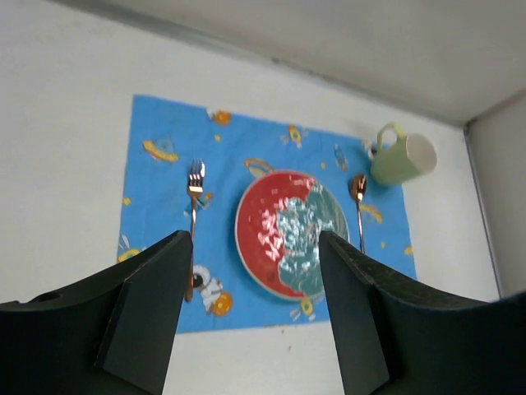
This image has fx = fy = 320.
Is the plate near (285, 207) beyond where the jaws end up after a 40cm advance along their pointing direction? no
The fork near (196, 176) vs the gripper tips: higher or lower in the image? higher
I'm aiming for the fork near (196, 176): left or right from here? left
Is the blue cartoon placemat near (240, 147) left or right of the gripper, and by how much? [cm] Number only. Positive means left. +3.6
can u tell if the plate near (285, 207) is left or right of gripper right
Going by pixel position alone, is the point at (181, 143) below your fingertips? no
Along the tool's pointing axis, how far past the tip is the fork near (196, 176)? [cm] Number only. 26.8
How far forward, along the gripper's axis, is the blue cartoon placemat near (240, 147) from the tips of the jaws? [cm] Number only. 34.2
